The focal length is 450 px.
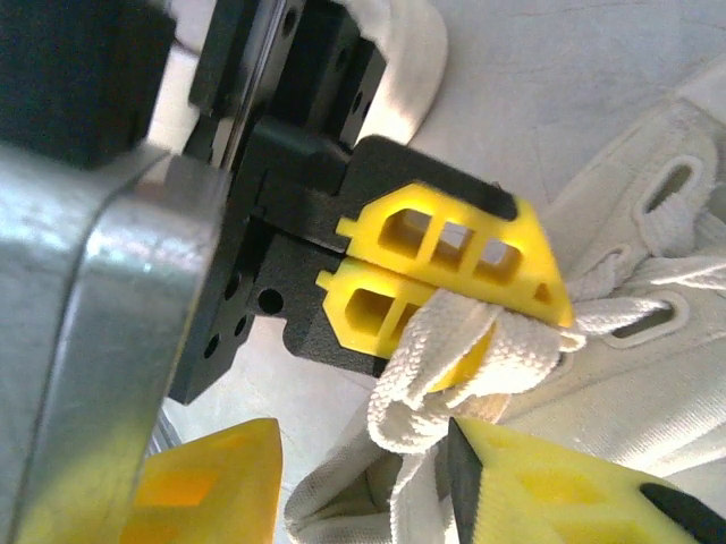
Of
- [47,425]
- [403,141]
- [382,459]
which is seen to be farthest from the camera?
[403,141]

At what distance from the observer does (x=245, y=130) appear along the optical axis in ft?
0.319

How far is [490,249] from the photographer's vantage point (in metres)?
0.106

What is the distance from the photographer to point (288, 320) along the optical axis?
105mm

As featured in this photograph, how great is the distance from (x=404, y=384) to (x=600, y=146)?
0.158 metres

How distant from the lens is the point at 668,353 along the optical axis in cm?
12.4

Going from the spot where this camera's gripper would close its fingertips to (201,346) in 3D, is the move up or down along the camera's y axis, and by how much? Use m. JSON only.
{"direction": "up", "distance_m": 0.018}

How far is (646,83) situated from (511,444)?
18.4 cm

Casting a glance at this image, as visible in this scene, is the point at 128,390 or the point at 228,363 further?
the point at 228,363

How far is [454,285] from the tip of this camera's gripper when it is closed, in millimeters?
39

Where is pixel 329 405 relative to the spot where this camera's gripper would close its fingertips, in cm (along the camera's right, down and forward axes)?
(-1.9, 4.7, 18.6)

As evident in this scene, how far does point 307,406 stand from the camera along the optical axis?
29.1 centimetres

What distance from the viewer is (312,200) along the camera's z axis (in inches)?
3.69

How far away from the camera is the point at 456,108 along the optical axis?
252mm

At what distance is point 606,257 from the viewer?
14.1 cm

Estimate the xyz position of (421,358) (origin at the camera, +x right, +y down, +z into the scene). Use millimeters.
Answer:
(14, 19, 101)

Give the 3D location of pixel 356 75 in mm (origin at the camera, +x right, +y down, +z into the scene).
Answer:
(0, -55, 123)

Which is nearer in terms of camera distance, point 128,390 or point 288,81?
point 128,390

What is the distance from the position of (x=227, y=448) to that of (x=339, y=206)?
0.168 ft

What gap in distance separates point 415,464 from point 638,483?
7.0 centimetres

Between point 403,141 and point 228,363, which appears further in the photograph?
point 403,141

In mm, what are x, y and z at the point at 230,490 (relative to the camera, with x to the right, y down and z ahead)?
(-18, 31, 64)

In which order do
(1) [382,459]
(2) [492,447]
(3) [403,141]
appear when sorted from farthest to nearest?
(3) [403,141] → (1) [382,459] → (2) [492,447]

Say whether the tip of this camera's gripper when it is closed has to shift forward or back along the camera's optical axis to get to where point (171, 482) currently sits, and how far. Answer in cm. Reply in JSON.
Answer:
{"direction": "back", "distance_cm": 2.1}

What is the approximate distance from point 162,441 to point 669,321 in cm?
41.6

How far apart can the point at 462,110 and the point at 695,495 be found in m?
0.203

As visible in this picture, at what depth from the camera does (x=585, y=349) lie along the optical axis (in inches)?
5.23
